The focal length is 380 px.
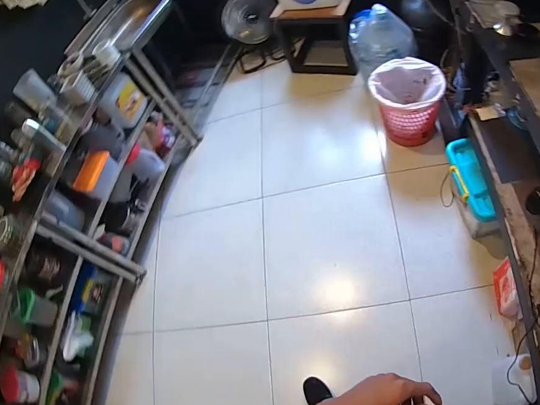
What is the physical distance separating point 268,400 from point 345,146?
1.359m

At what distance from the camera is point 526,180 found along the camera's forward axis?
1030mm

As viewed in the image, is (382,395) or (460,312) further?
(460,312)

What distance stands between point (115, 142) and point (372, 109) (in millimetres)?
1379

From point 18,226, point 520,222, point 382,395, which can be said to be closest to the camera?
point 382,395

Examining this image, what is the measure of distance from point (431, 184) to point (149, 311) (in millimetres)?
1568

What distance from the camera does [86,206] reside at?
162.7 cm

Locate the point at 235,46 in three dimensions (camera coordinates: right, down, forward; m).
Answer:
(-0.277, -1.127, 2.573)

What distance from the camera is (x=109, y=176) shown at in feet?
5.582

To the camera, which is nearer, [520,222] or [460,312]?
[520,222]

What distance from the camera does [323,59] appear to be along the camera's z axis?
231.6 centimetres

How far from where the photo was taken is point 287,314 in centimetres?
162.6

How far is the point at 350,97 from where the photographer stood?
2.092 meters

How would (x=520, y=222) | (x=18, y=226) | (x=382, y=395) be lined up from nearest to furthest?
(x=382, y=395)
(x=520, y=222)
(x=18, y=226)

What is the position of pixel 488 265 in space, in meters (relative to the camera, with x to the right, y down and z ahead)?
(0.910, 0.252, 1.382)

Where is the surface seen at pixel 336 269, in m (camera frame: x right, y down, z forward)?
(0.289, 0.292, 1.615)

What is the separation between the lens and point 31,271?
57.92 inches

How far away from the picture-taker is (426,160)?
5.620ft

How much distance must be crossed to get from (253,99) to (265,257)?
1.081m

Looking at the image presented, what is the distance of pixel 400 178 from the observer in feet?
5.615

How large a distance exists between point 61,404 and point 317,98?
88.62 inches

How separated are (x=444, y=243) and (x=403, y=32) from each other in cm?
103.2
